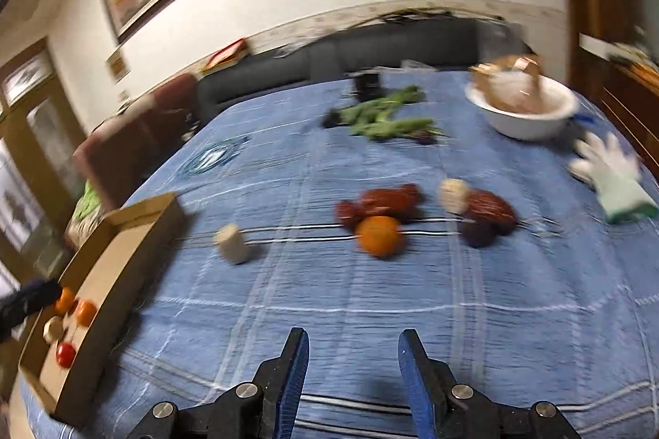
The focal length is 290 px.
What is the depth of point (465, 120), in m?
0.344
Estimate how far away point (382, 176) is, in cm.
28.8
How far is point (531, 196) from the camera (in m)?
0.224
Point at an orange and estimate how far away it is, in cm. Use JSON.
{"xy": [380, 235], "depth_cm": 20.7}
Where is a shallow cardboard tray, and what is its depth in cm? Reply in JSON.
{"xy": [110, 269], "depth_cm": 29.9}
